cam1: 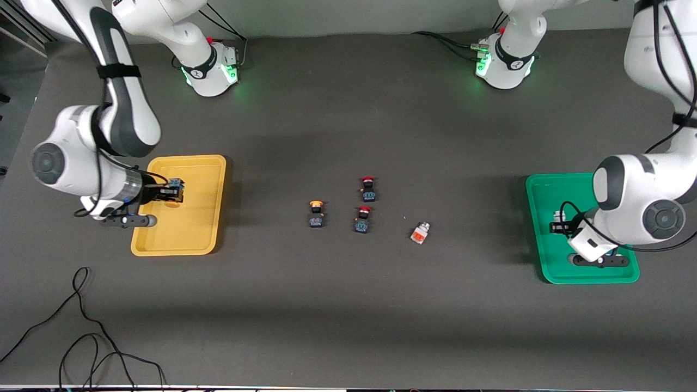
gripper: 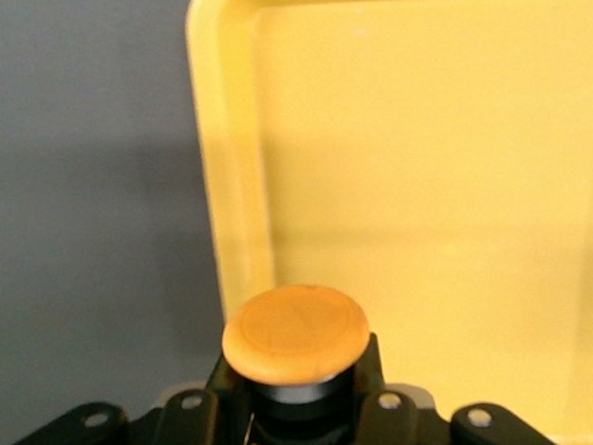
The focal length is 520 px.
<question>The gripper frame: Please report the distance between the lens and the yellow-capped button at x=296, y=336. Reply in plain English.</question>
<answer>The distance from the camera to the yellow-capped button at x=296, y=336 comes out to 134 millimeters.</answer>
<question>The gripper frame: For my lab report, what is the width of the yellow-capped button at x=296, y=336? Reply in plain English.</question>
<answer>Width-wise, the yellow-capped button at x=296, y=336 comes in at 39 millimeters.</answer>
